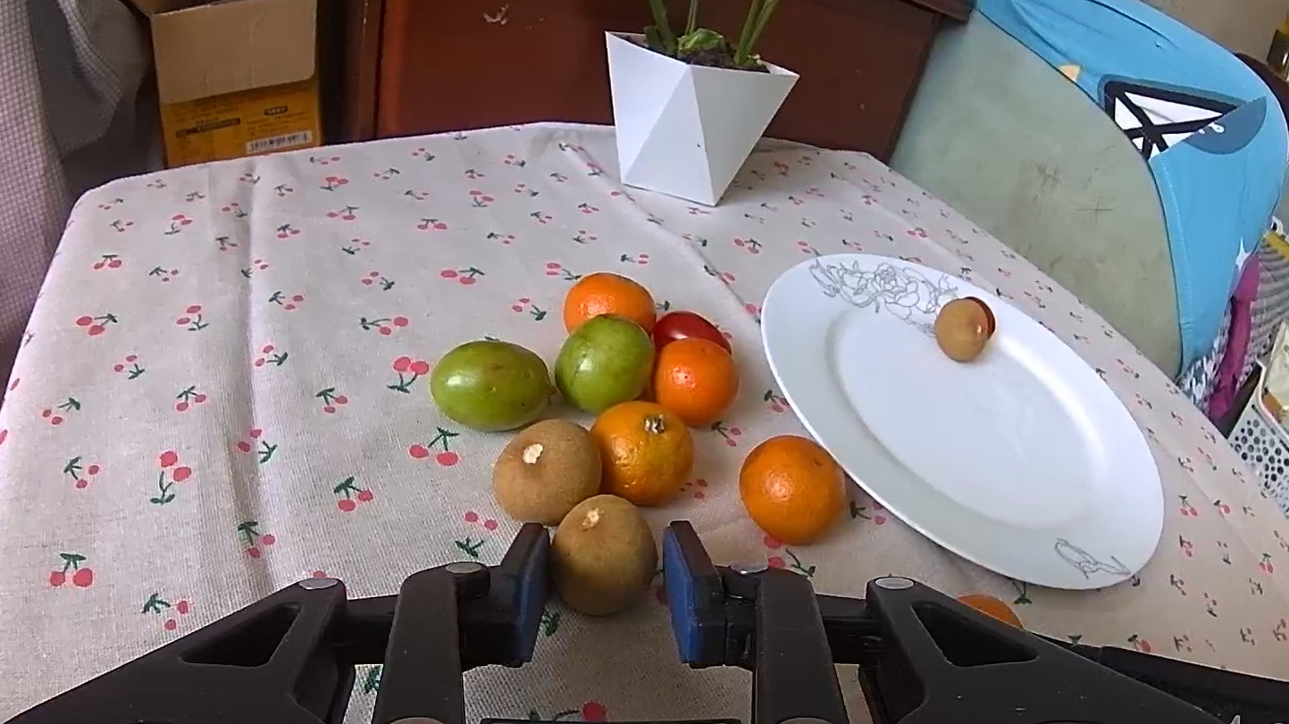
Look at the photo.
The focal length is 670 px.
the green fruit @ 489,385 width, estimated: 3.6 centimeters.
3D dist the round white plate @ 1010,457 to the brown fruit @ 548,470: 19.3 centimeters.
farther from viewpoint the green fruit @ 489,385 vs the brown fruit @ 548,470: The green fruit.
larger camera distance the cardboard box @ 236,50 or the round white plate: The cardboard box.
